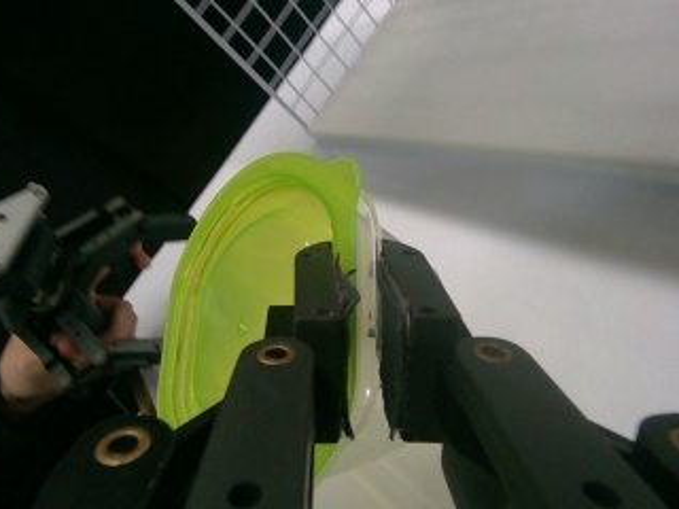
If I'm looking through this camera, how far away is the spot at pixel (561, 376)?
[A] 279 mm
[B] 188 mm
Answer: B
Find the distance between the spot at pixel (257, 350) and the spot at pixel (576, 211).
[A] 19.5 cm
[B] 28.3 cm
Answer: A
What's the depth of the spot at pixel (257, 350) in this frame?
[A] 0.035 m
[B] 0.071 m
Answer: B
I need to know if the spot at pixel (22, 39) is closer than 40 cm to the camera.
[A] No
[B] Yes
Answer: A
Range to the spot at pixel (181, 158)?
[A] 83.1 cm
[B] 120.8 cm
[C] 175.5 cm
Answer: B
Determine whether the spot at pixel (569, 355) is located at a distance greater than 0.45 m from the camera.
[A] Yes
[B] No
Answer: B
